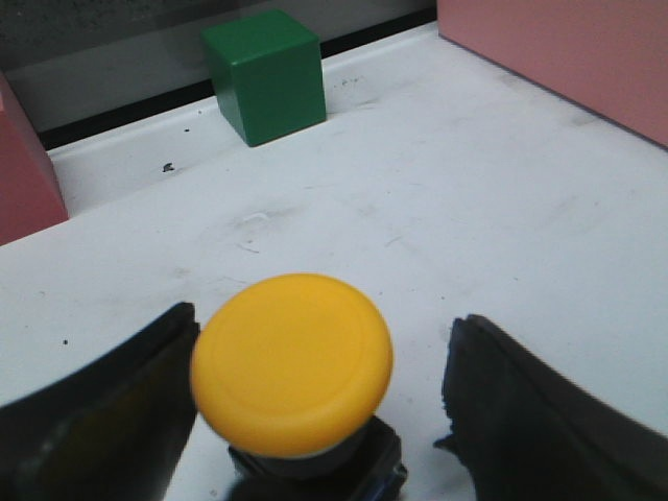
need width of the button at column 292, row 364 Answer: 36 mm
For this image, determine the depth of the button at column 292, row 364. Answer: 92 mm
